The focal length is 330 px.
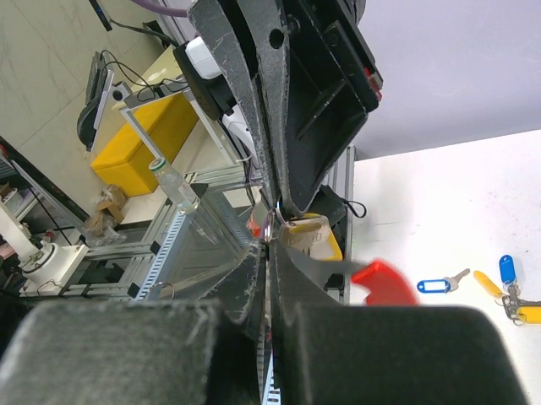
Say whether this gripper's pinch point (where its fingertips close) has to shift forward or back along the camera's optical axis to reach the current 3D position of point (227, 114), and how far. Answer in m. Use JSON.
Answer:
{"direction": "forward", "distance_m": 0.370}

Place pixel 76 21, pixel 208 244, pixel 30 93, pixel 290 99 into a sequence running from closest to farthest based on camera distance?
pixel 290 99
pixel 208 244
pixel 30 93
pixel 76 21

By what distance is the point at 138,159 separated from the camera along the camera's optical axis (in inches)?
99.77

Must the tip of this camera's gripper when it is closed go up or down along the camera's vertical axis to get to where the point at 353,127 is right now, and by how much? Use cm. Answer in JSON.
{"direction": "up", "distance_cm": 6.0}

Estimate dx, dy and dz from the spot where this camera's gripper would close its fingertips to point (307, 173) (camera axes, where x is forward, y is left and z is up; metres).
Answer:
(0.008, -0.018, 0.033)

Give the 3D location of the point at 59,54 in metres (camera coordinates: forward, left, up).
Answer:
(2.387, 1.557, 1.105)

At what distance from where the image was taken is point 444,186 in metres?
0.65

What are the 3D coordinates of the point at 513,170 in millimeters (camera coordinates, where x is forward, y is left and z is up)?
(611, -454, 65)

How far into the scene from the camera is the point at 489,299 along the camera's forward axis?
476 millimetres

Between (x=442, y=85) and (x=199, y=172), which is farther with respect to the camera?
(x=199, y=172)

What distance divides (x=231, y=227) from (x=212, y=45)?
946mm

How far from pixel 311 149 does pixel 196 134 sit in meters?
2.96

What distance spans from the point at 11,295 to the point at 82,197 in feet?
5.93

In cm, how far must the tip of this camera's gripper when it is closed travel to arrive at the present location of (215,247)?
90.8

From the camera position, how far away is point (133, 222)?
2469 mm

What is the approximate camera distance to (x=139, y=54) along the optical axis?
306.1 cm

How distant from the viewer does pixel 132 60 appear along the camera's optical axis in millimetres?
2975

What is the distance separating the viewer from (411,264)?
56.0 cm

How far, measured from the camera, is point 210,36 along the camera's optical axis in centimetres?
16.5

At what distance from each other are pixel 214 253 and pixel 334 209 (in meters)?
0.57

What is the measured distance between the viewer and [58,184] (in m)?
2.36

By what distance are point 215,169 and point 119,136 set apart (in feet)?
7.11

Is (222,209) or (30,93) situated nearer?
(222,209)

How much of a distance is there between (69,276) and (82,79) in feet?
7.32

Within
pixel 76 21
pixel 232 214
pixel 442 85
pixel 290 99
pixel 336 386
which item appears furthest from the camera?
pixel 76 21

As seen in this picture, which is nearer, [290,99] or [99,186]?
[290,99]

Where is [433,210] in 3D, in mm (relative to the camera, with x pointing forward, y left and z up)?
(619, -305, -11)
